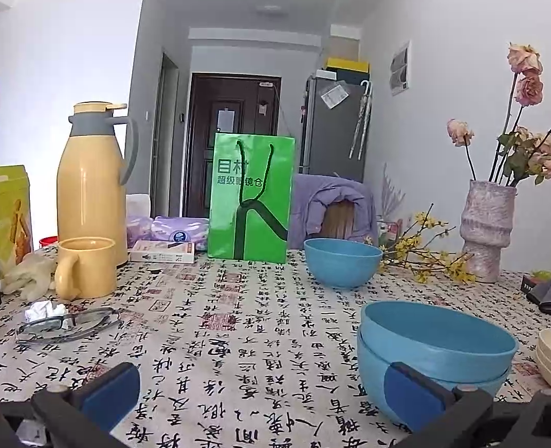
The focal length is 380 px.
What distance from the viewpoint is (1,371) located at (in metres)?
0.289

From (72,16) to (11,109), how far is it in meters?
0.938

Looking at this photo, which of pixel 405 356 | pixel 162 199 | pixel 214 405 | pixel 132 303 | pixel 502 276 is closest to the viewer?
pixel 405 356

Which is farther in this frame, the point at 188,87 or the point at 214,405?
the point at 188,87

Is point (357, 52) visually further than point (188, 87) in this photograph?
No

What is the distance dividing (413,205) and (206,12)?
324.3 centimetres

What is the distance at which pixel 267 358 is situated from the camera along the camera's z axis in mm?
399

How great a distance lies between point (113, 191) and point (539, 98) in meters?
0.853

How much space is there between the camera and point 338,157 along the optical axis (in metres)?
3.341

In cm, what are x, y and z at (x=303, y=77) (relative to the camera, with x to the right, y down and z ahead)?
(37.7, -195.7, 485.9)

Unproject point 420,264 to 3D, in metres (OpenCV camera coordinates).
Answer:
(0.344, 0.090, 0.863)

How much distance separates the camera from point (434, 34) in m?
1.899

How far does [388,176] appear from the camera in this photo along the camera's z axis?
2673mm

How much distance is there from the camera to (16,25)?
2.518m

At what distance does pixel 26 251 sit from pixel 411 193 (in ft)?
6.865

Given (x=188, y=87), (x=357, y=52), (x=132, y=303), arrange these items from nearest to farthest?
(x=132, y=303)
(x=357, y=52)
(x=188, y=87)

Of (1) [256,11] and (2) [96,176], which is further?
(1) [256,11]

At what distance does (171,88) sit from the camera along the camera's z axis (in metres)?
4.172

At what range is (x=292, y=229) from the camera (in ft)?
4.791

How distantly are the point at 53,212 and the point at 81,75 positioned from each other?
114.3cm

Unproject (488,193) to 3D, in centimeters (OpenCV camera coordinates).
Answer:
(49.1, -8.4, 79.5)

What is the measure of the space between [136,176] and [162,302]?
2946 mm

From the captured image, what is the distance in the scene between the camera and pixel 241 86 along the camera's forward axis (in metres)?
4.895
